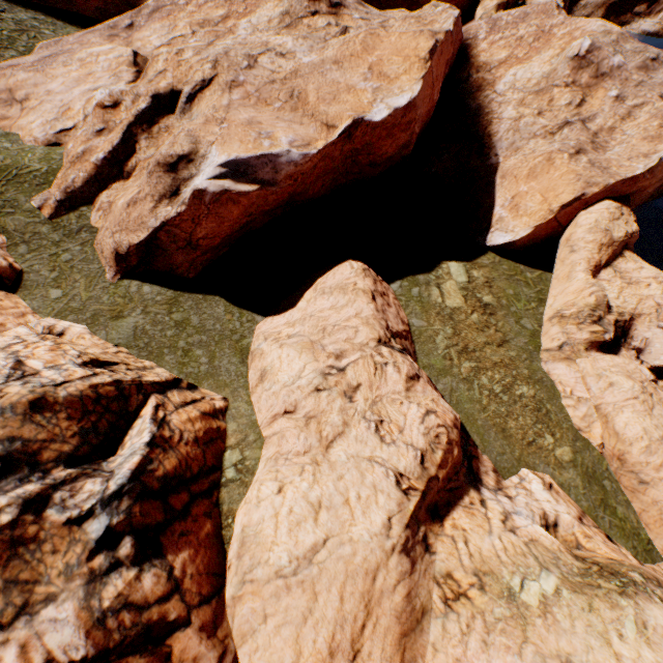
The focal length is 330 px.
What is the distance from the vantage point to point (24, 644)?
8562 millimetres

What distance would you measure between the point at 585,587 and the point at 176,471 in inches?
596

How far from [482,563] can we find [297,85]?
103 feet

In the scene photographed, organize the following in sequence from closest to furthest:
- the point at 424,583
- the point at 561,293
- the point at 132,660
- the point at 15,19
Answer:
the point at 132,660
the point at 424,583
the point at 561,293
the point at 15,19

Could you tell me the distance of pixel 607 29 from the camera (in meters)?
30.0

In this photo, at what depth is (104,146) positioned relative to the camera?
2303cm

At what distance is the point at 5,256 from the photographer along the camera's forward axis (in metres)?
19.6

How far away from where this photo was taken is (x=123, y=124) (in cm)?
2344

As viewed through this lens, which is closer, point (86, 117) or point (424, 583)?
point (424, 583)

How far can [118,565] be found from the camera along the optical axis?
9.96m

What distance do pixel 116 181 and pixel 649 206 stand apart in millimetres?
43960

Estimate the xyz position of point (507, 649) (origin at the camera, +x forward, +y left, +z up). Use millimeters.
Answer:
(11156, -5909, -10686)

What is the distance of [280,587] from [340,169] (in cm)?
2533

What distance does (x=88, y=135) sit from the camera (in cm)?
2372

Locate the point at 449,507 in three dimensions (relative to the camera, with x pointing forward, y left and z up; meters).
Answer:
(14.05, -4.98, -7.44)

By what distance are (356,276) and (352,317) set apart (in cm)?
372

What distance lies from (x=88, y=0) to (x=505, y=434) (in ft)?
214

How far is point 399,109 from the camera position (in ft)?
72.5

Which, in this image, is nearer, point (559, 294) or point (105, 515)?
point (105, 515)

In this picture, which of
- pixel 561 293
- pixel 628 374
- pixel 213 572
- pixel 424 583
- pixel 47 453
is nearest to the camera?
pixel 47 453

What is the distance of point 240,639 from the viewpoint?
36.2ft

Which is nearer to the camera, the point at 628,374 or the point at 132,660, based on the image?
the point at 132,660

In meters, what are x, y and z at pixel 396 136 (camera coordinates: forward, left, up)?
(24.48, -4.78, 14.42)
